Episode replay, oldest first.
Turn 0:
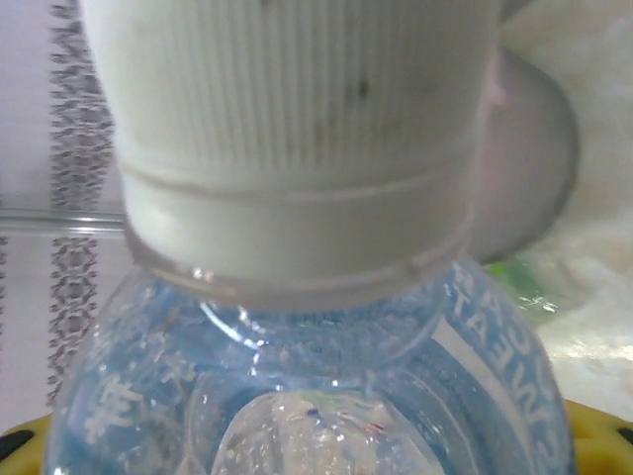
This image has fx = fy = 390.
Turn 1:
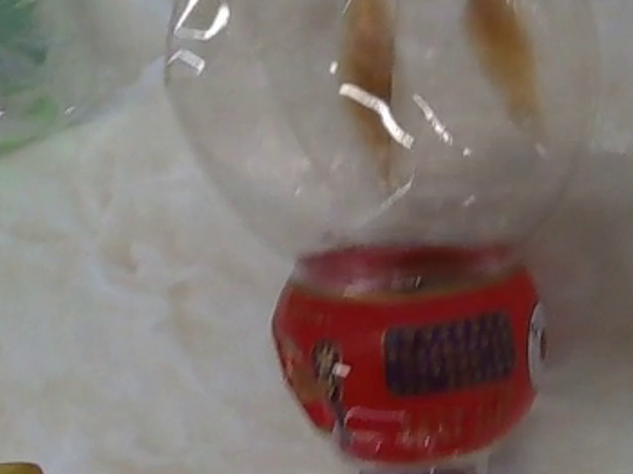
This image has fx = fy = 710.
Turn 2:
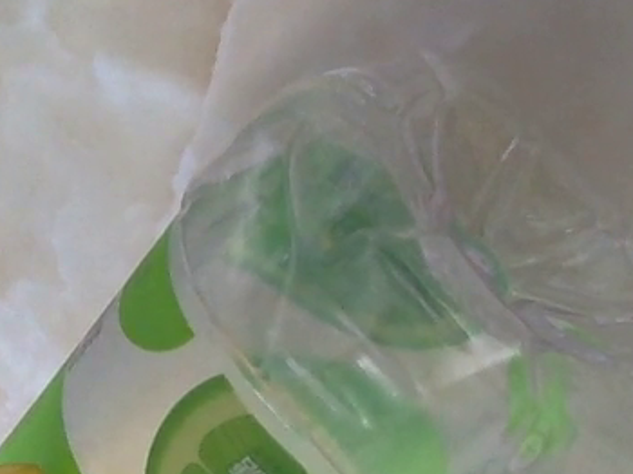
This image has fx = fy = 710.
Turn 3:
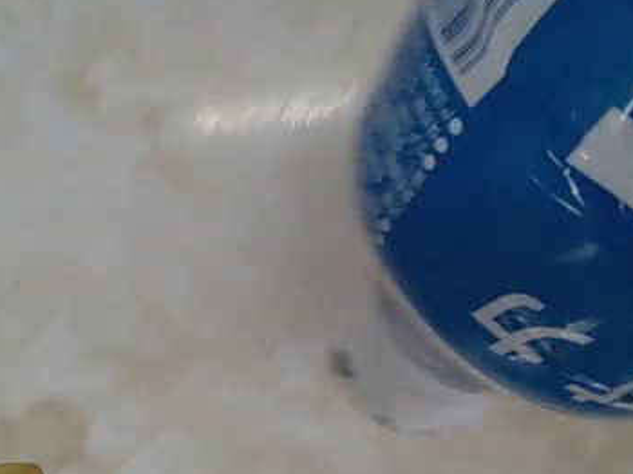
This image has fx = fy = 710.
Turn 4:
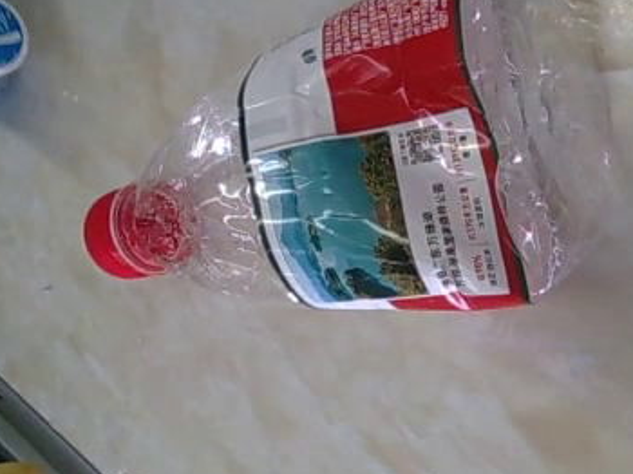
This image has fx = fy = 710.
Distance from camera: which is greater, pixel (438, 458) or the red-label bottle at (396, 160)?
Pixel (438, 458) is further.
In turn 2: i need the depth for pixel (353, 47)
Roughly 11.4cm.
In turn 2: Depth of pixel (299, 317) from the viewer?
The depth is 8.2cm.
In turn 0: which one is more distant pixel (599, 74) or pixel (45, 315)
Pixel (45, 315), by depth.
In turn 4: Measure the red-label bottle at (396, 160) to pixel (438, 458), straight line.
About 10.7cm apart.
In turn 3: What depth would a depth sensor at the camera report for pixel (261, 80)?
Estimated at 15.1cm.
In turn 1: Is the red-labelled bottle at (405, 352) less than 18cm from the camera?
yes
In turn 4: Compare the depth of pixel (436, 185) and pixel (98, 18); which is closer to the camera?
pixel (436, 185)
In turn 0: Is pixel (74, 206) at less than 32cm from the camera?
no
